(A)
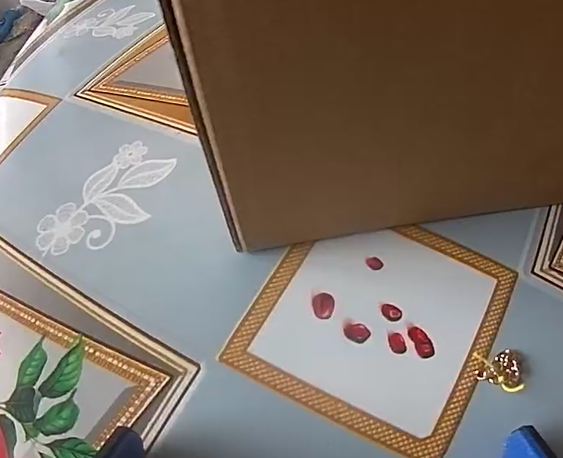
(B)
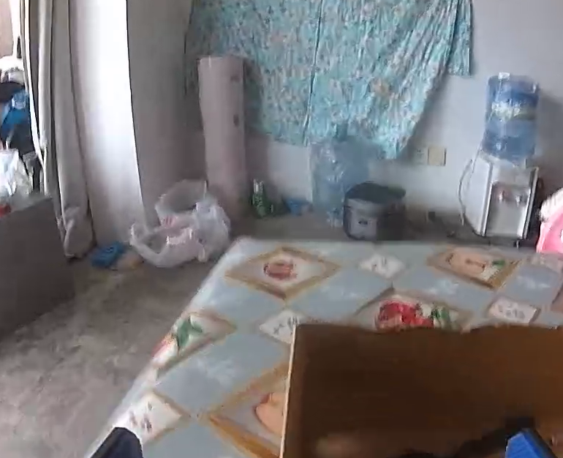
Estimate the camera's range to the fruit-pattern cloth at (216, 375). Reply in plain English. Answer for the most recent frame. The photo places the fruit-pattern cloth at (216, 375) at a depth of 44.2 cm.
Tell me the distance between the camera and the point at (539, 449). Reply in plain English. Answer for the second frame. The point at (539, 449) lies at roughly 8.1 cm from the camera.
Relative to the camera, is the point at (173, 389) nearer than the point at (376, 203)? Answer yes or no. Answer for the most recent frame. yes
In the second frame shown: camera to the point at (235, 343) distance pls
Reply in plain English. The z-distance from the camera to the point at (235, 343) is 49.3 cm.
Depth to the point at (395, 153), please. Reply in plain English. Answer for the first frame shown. The point at (395, 153) is at a depth of 10.8 cm.
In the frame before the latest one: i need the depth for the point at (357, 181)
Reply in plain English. Relative to the camera, the point at (357, 181) sits at a depth of 11.6 cm.
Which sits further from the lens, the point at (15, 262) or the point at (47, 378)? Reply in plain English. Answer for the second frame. Between the point at (47, 378) and the point at (15, 262), the more distant from the lens is the point at (15, 262).
